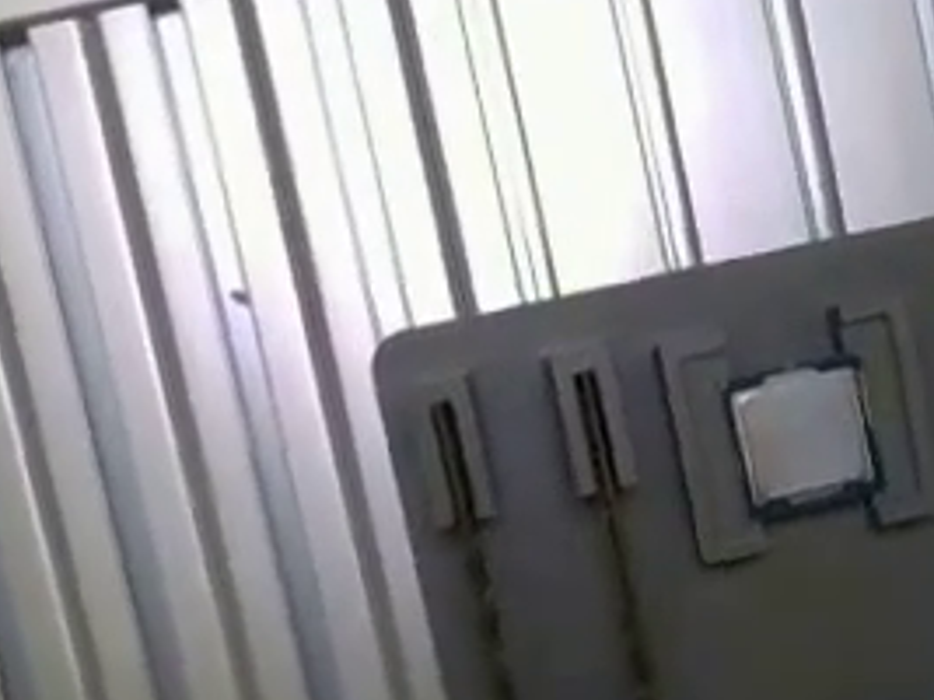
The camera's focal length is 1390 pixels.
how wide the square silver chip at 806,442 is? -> 3.3 centimeters
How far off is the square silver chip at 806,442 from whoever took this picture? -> 35.3 centimeters
